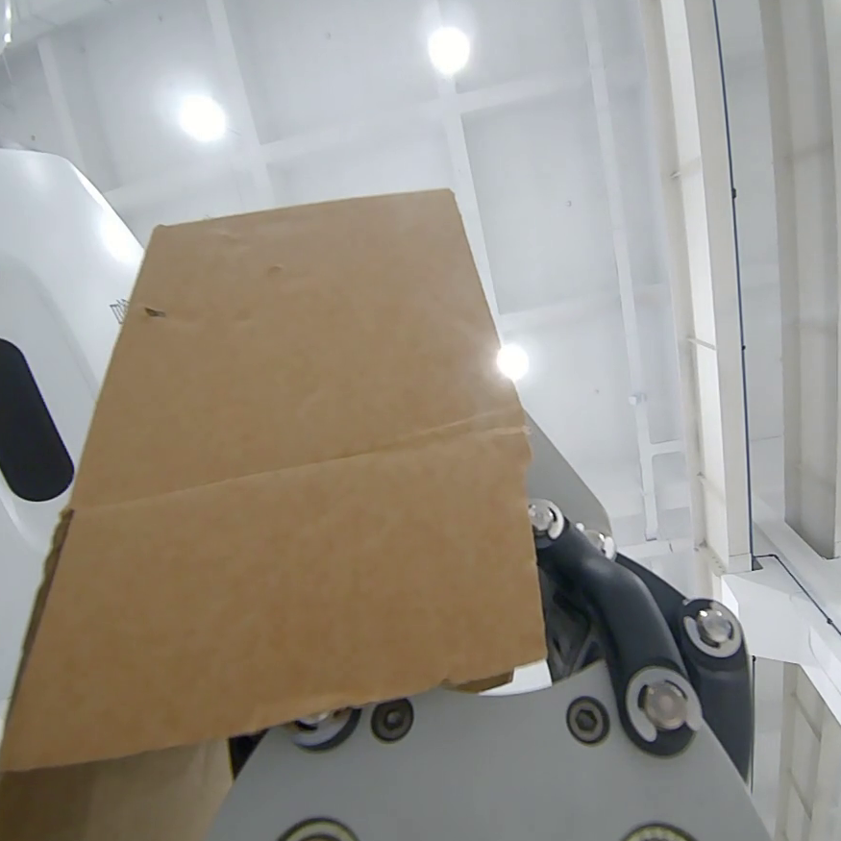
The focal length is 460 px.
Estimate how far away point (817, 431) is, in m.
4.650
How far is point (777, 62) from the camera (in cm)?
376.3
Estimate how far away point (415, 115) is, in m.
4.802
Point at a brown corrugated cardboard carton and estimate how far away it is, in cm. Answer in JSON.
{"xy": [293, 525], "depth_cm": 6.8}
